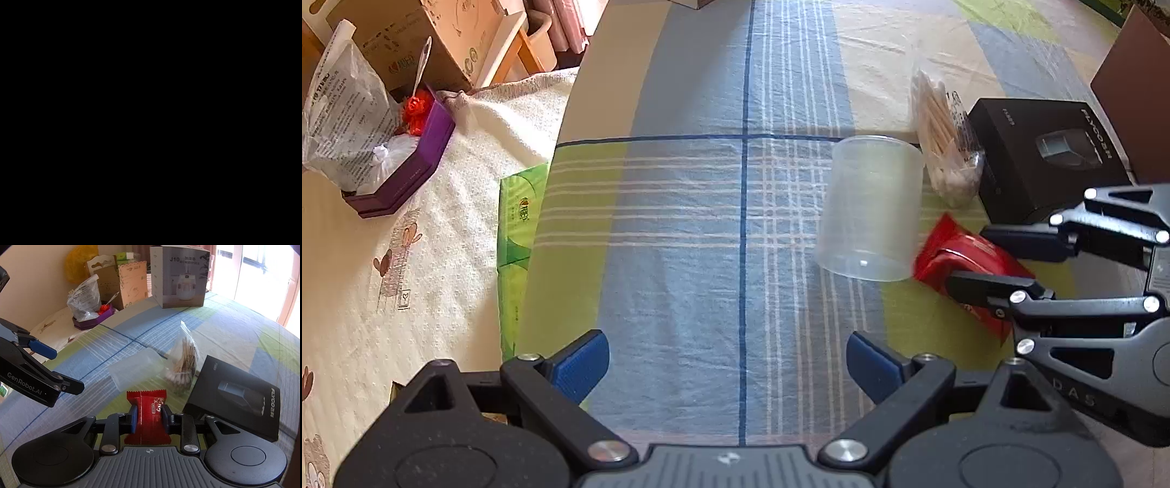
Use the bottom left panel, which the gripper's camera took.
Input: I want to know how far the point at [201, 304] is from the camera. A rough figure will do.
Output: The point at [201, 304] sits about 0.35 metres away.
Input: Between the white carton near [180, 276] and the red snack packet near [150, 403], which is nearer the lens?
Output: The red snack packet is closer to the camera.
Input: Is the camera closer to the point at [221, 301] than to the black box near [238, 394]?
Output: no
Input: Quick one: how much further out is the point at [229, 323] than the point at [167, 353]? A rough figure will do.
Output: Roughly 0.07 metres farther from the camera.
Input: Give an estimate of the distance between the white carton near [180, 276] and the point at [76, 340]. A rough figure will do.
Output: roughly 0.29 metres
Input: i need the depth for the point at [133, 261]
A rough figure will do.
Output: Estimated at 0.92 metres.
